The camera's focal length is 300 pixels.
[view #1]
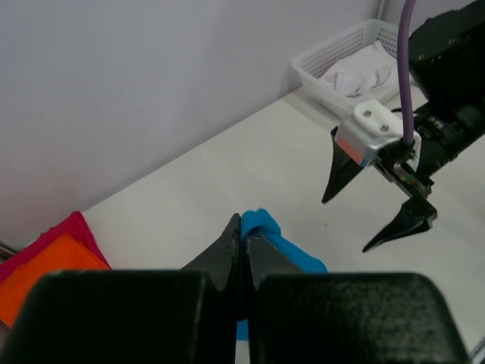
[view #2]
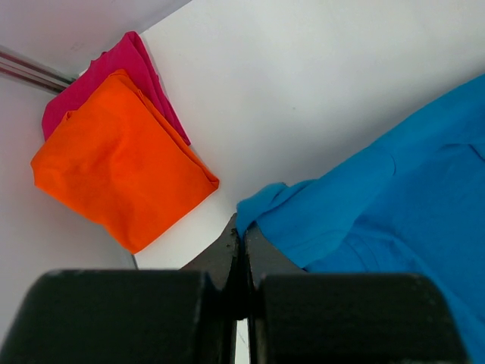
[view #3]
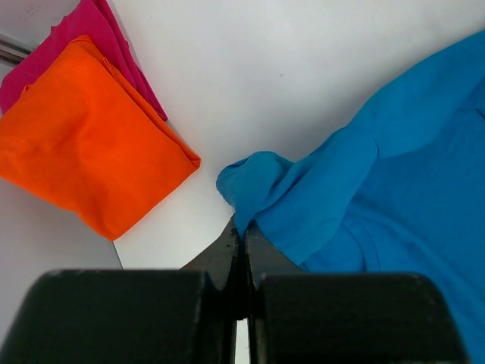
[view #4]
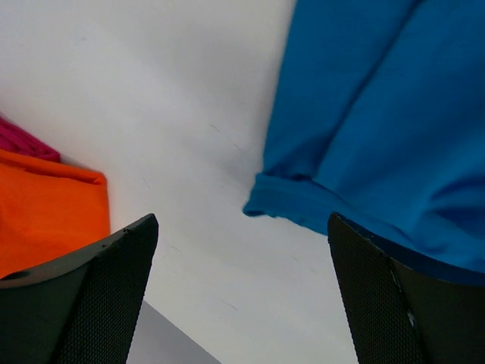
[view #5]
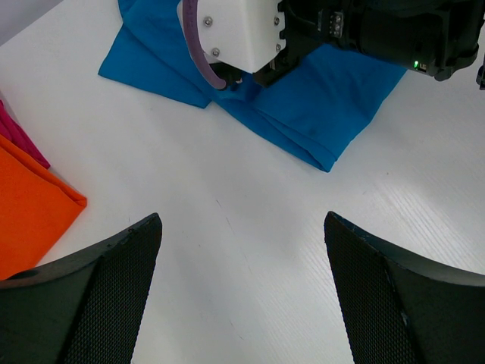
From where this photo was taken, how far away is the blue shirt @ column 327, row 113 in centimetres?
35.9 cm
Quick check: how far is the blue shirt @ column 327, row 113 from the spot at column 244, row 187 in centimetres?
13.4 cm
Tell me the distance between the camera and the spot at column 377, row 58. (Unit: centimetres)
21.2 cm
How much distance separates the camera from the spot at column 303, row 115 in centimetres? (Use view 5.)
36.2 cm
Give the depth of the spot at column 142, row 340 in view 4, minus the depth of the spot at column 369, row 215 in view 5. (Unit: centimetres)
10.2 cm
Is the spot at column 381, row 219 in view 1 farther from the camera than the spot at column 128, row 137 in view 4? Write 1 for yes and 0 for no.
1
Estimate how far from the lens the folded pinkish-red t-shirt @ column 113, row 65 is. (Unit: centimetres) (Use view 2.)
43.7 cm
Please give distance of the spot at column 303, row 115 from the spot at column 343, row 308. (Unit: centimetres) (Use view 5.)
27.8 cm
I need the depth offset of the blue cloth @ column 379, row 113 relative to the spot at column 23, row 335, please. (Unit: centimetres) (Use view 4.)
13.0 cm
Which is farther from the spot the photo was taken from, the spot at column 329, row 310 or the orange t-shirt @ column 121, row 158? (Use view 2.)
the orange t-shirt @ column 121, row 158
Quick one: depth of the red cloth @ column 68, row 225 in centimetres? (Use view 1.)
66.7 cm
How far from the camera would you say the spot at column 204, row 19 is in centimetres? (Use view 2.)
43.6 cm
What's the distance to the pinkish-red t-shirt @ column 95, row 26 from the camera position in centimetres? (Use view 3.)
37.2 cm
